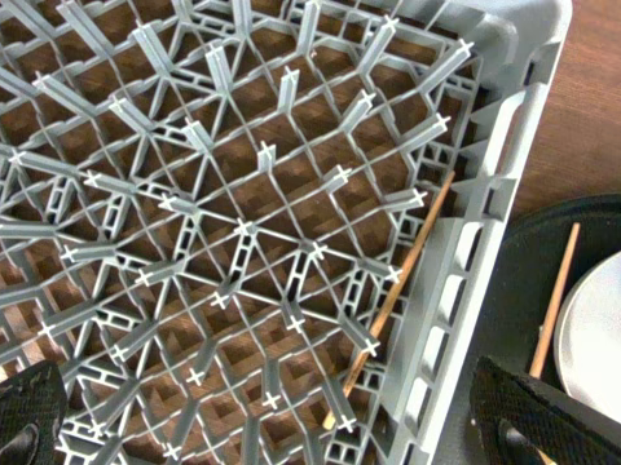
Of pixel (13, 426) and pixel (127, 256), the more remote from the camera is pixel (127, 256).
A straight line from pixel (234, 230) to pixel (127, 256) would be 94 mm long.
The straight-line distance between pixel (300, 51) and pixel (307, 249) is 169 mm.
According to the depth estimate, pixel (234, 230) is 351 mm from the camera.
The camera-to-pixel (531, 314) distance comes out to 391 mm.
